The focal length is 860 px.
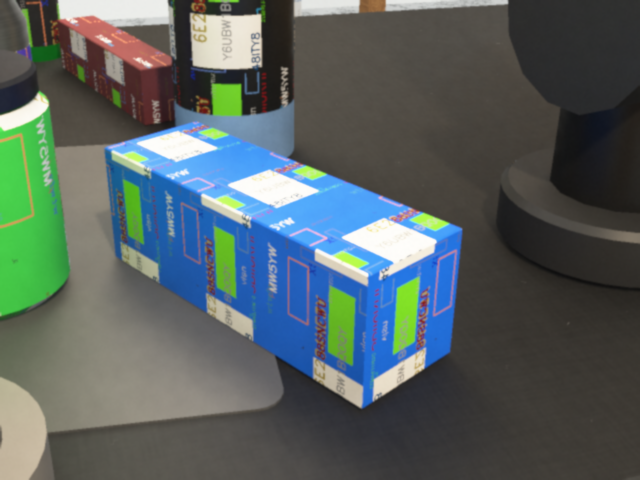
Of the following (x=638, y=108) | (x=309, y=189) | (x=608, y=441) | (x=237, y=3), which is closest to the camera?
(x=608, y=441)

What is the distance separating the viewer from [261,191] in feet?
1.365

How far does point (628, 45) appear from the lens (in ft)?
1.371

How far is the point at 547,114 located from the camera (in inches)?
29.02

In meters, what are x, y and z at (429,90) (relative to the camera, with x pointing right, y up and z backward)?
(0.101, 0.137, -0.792)

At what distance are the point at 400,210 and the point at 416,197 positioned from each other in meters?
0.183

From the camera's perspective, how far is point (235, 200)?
0.406 metres

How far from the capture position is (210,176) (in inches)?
16.99

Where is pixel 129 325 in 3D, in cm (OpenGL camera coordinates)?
(-9.6, -4.3, -43.3)

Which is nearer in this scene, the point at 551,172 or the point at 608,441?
the point at 608,441

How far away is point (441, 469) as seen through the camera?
1.133ft

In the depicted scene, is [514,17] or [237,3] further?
[237,3]

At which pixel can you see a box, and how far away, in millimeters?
(119, 67), 711 millimeters

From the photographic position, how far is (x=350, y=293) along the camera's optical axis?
1.169 ft

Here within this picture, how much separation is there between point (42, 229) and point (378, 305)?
18.1 cm

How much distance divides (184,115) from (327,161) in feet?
0.356

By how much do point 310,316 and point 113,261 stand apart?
0.525 feet

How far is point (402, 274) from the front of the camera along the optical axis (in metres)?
0.362
